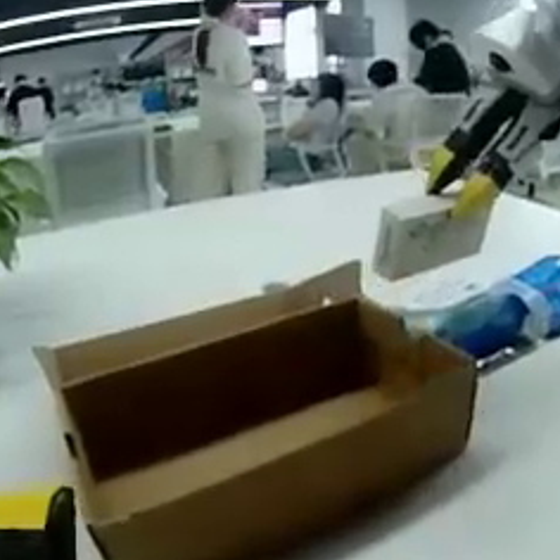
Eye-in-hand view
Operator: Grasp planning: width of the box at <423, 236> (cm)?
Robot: Roughly 6.5 cm.
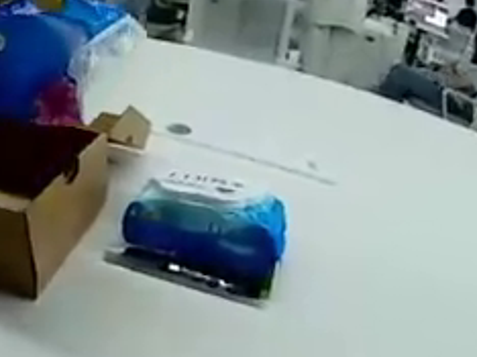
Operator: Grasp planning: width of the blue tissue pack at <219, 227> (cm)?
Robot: Roughly 9.0 cm.
